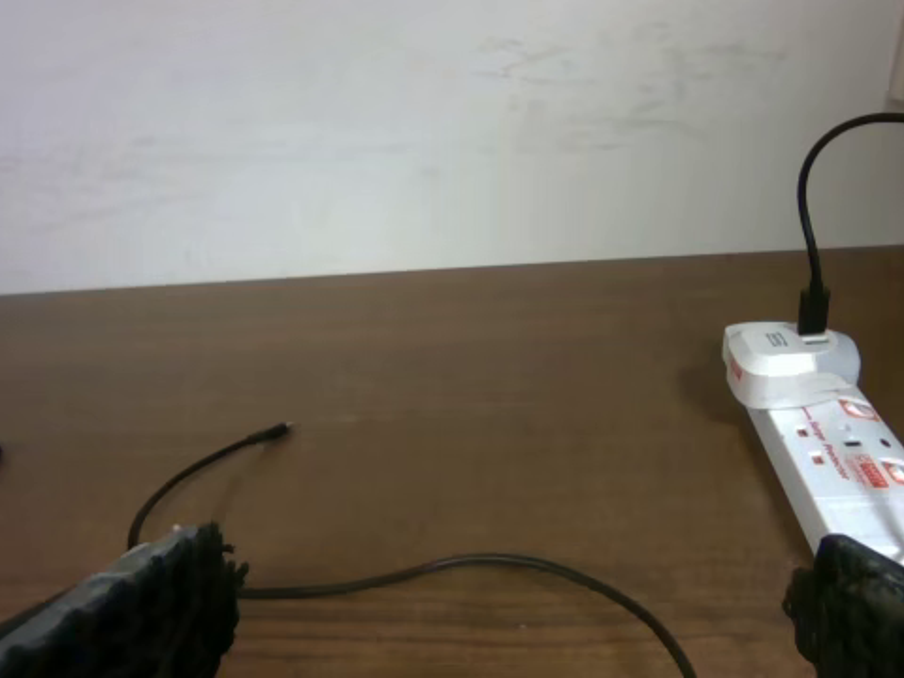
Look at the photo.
sideways alignment to the white adapter near <859, 490>: 163 millimetres right
fingertips to the white adapter near <859, 490> along approach axis: 166 millimetres
